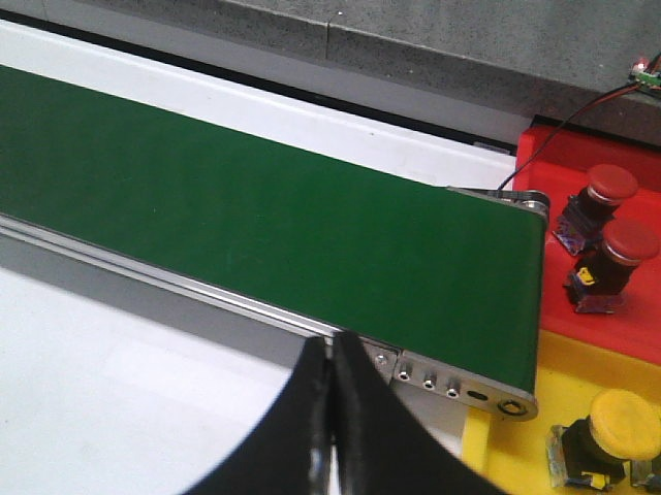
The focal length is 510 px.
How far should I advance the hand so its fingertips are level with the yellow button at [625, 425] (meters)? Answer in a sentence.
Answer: The gripper's remaining advance to be level with the yellow button at [625, 425] is 0.118 m.
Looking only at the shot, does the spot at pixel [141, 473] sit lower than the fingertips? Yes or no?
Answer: Yes.
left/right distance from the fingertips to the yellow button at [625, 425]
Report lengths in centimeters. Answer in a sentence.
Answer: Lining my fingers up with the yellow button at [625, 425] takes a sideways move of 15.0 cm to the right.
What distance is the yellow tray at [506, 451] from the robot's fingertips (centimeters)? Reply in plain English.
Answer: Straight-line range from the fingertips to the yellow tray at [506, 451]: 26.3 cm.
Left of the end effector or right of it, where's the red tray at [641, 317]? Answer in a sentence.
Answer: Horizontally, the red tray at [641, 317] is offset from the gripper to the right.
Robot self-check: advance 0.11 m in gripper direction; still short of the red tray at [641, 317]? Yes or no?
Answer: yes
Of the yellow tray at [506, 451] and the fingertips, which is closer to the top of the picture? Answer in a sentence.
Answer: The fingertips are closer to the top edge than the yellow tray at [506, 451].
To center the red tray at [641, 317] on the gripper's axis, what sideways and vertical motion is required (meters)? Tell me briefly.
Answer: It's 0.244 m to the right and 0.133 m down.
